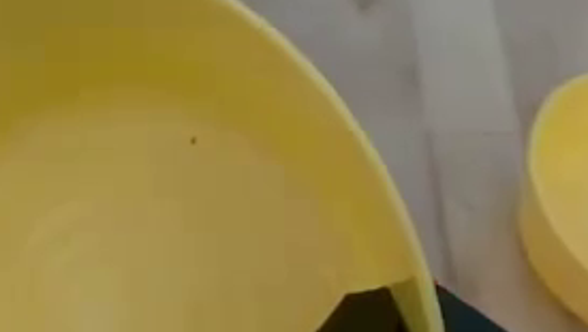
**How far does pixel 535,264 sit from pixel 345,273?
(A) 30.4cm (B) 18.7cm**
(B) 18.7cm

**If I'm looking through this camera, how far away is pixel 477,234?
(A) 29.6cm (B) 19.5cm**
(A) 29.6cm

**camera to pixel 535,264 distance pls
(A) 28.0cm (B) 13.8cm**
(A) 28.0cm

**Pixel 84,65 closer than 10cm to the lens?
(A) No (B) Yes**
(A) No

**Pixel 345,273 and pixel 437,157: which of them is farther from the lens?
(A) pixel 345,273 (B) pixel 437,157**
(B) pixel 437,157

